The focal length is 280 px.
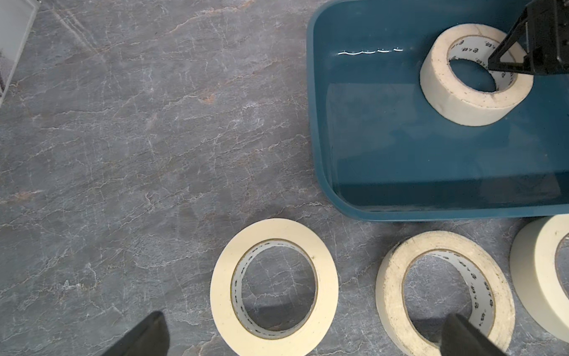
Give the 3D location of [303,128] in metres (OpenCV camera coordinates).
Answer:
(0.025, -0.057, 0.346)

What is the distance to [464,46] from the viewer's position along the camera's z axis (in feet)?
1.10

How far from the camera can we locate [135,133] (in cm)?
36.4

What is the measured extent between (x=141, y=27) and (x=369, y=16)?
1.077 ft

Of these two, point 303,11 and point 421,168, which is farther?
point 303,11

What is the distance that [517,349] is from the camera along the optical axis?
9.98 inches

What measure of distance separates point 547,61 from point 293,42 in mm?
284

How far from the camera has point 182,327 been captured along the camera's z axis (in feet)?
0.94

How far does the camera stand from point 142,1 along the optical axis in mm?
440

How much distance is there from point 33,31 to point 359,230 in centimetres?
53.7

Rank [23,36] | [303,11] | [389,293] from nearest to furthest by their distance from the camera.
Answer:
1. [389,293]
2. [303,11]
3. [23,36]

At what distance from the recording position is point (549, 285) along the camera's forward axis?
9.31 inches

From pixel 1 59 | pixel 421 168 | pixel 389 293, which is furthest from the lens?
pixel 1 59

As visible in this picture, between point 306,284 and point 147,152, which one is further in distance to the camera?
point 147,152

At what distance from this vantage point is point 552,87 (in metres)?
0.33

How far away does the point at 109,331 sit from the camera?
292mm

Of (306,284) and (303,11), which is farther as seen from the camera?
(303,11)

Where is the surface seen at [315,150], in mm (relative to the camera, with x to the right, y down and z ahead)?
(29, -24, 255)

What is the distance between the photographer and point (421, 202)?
11.82 inches

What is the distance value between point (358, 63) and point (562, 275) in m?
0.31

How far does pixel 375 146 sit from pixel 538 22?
18.2 cm

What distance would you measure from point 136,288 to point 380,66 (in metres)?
0.37

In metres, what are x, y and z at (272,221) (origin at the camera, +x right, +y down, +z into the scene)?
(-0.010, 0.039, 0.276)
